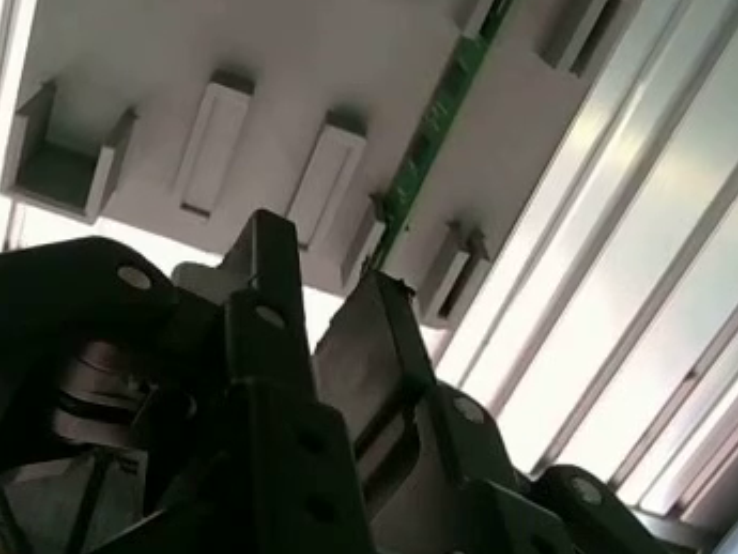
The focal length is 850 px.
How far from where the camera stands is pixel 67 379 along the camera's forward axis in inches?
4.07

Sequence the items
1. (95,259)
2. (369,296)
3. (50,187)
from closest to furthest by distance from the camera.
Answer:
(95,259) → (369,296) → (50,187)

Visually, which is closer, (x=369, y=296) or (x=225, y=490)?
(x=225, y=490)

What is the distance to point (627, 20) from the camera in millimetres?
308

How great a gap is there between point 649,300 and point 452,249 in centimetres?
10.3

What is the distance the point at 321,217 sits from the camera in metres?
0.348

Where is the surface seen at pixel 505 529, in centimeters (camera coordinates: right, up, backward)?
(1.5, -2.8, -9.6)

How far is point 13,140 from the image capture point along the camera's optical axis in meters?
0.295

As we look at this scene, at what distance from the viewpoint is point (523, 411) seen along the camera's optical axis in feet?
1.382

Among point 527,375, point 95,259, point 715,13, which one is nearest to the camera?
point 95,259

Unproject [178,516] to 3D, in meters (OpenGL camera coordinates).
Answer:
(-0.019, -0.024, -0.083)

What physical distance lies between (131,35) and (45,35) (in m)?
0.033

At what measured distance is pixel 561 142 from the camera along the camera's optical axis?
35.4 cm

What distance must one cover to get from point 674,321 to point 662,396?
0.137 ft

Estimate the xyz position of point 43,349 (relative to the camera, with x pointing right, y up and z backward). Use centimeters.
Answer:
(-3.8, -0.9, -9.6)

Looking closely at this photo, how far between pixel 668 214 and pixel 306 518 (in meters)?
0.326

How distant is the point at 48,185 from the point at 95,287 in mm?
230

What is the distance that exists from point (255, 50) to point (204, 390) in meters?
0.236

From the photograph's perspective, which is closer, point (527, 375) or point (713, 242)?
point (713, 242)

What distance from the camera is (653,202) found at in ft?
1.220

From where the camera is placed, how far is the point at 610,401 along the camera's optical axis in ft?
1.380

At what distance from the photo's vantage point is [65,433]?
0.103m

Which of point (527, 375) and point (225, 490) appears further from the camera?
point (527, 375)
